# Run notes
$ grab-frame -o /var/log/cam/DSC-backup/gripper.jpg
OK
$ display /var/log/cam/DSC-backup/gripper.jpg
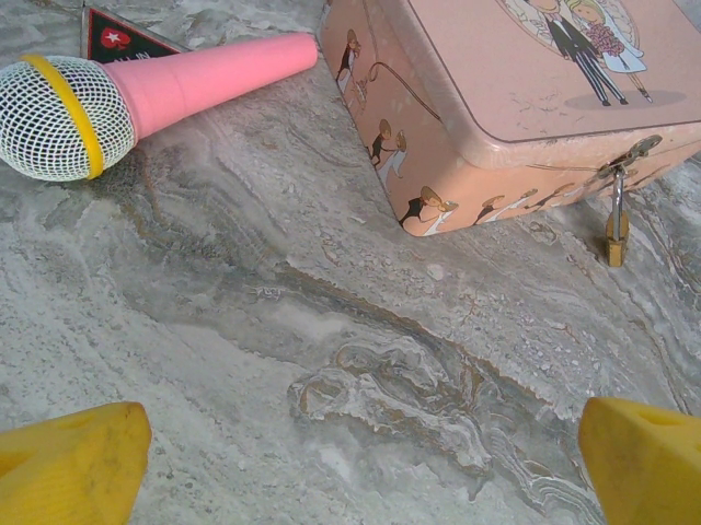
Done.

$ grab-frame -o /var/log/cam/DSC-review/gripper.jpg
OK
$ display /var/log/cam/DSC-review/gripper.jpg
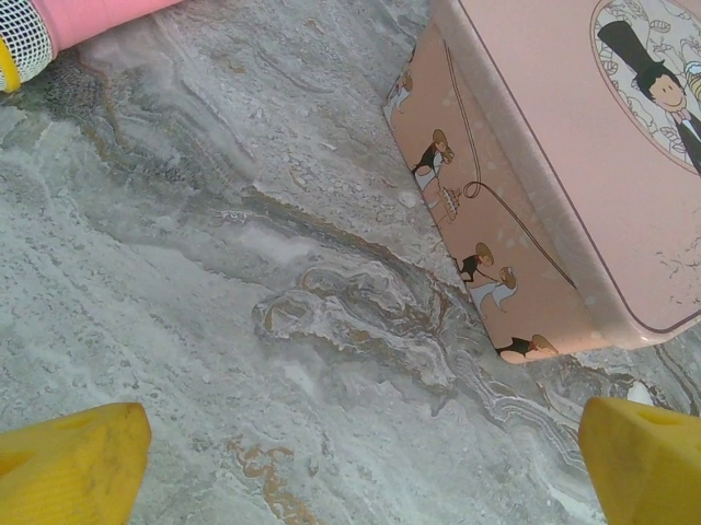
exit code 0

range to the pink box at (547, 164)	17 centimeters
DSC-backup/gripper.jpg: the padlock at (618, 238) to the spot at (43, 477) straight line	31 centimeters
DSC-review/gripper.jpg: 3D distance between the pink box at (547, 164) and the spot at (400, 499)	16 centimeters
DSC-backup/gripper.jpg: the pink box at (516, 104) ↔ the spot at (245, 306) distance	16 centimeters
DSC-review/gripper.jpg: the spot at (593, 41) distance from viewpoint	20 centimeters
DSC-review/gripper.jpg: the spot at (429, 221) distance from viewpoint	24 centimeters
